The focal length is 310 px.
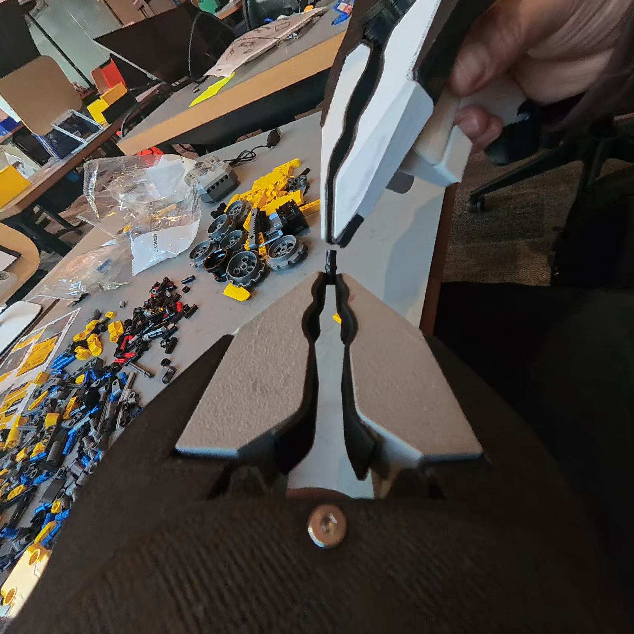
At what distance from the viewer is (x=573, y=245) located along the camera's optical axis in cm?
55.5

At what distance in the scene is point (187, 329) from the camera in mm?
309

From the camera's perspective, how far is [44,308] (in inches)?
21.04

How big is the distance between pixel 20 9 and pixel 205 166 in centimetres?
177.3

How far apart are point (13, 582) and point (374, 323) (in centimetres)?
24.1

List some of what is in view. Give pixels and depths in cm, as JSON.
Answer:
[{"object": "grey table", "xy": [394, 255], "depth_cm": 23.8}, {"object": "small black pin", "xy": [330, 260], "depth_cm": 14.0}]

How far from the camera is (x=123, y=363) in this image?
1.055 ft

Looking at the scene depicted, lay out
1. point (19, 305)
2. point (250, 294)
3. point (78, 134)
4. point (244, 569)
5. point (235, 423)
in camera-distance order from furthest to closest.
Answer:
point (78, 134) → point (19, 305) → point (250, 294) → point (235, 423) → point (244, 569)

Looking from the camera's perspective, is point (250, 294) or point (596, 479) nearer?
point (596, 479)

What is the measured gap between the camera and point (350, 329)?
0.100m

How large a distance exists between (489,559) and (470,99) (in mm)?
189

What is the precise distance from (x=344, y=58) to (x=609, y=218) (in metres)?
0.555

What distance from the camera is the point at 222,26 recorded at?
0.837 meters

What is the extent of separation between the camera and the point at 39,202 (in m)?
1.590

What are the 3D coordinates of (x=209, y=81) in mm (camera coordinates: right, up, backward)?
(-230, 509, -671)

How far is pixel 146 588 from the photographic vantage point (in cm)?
4.6

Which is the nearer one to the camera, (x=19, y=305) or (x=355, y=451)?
(x=355, y=451)

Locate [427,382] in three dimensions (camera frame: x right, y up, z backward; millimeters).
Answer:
(28, -16, -79)
